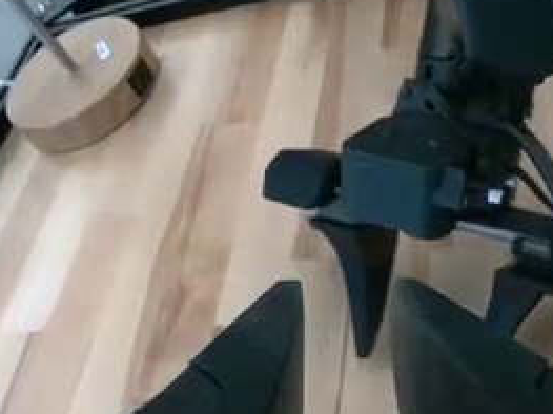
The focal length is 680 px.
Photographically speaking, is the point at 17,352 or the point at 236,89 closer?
the point at 17,352

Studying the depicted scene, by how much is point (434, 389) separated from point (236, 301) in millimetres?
348

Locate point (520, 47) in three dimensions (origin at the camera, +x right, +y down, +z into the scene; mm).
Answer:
(83, -54, 228)

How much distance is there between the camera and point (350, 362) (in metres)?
0.373

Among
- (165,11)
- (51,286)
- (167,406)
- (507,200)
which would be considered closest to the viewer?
(167,406)

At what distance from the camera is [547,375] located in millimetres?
73

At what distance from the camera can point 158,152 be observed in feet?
1.782

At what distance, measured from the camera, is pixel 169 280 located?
1.507 feet

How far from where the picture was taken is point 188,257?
1.524 ft

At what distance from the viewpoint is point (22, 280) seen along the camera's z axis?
20.21 inches

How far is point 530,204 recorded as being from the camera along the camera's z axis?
38.4cm

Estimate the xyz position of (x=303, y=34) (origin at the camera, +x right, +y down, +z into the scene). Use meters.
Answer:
(0.023, -0.144, 0.563)

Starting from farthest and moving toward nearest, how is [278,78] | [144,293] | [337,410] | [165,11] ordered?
[165,11]
[278,78]
[144,293]
[337,410]

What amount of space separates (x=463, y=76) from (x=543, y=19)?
70mm

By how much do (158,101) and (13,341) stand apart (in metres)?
0.227

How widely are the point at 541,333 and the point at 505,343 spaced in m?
0.284

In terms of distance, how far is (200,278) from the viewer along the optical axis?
44.9cm

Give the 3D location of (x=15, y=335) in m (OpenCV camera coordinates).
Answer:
(-0.183, 0.090, 0.483)

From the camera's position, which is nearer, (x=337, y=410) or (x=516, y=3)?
(x=516, y=3)

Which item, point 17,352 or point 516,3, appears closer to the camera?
point 516,3

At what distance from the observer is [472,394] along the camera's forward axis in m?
0.072

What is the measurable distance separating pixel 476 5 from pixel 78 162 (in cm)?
42.1

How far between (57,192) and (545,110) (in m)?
0.379
